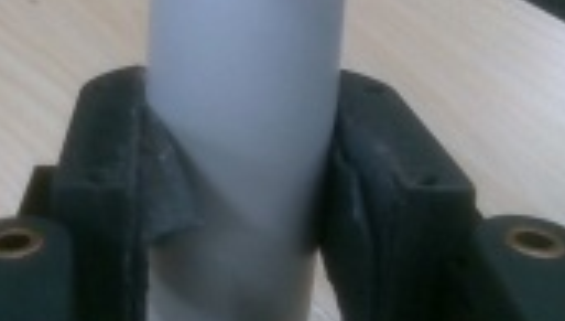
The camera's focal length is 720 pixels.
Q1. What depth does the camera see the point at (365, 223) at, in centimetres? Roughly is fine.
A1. roughly 9 centimetres

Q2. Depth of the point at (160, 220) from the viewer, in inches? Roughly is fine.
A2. roughly 3 inches

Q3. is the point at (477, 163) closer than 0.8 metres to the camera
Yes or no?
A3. yes

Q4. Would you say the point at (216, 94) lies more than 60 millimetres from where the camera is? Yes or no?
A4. yes

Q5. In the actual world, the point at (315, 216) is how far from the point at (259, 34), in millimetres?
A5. roughly 27 millimetres

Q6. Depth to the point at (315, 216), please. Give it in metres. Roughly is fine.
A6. roughly 0.10 metres

